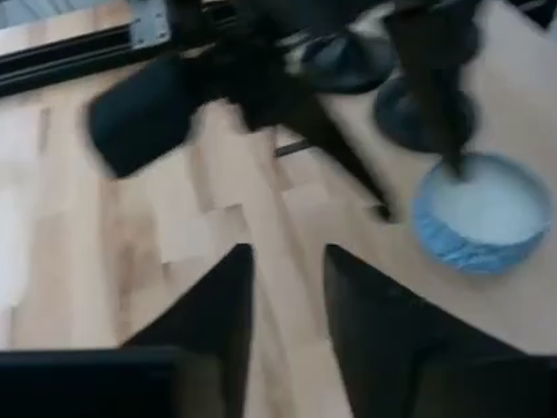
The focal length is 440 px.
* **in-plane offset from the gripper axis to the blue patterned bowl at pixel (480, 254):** Right 0.100 m and down 0.047 m
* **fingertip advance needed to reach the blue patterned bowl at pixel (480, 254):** 0.090 m
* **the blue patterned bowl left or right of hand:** Right
